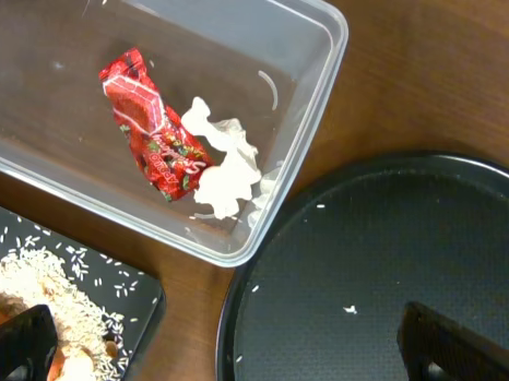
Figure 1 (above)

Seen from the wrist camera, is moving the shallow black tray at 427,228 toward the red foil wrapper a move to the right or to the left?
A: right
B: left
B
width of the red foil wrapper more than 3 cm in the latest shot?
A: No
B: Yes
B
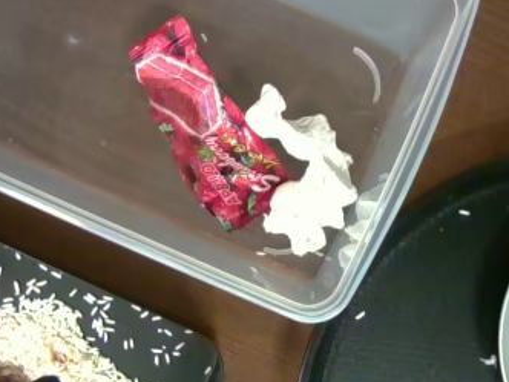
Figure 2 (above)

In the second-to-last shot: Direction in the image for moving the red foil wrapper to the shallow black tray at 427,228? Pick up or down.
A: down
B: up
A
